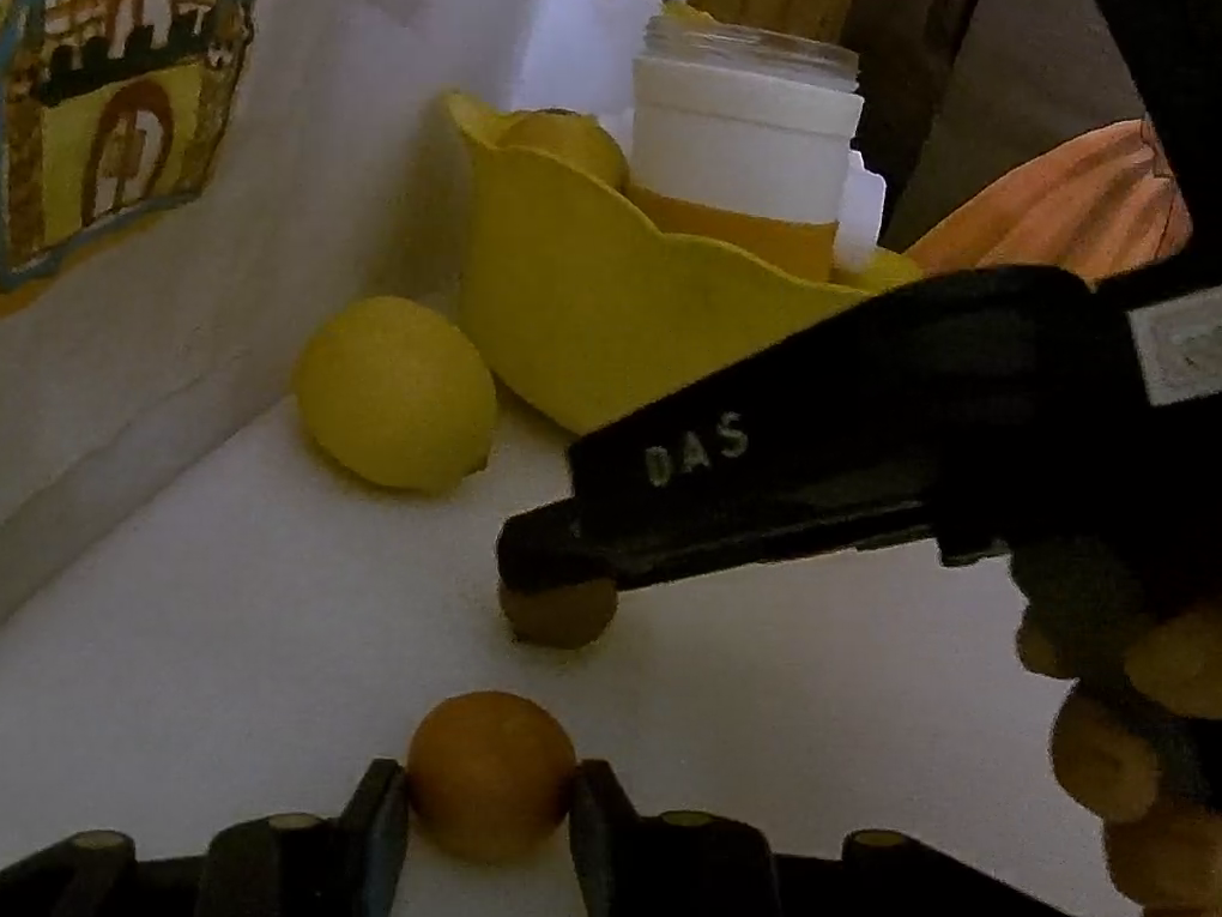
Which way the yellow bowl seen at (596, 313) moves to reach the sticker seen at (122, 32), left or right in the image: left.
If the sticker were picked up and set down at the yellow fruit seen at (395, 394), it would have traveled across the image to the right.
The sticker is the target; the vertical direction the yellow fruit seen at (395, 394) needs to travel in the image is up.
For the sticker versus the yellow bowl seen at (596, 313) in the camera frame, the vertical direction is up.
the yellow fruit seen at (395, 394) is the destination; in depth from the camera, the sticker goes farther
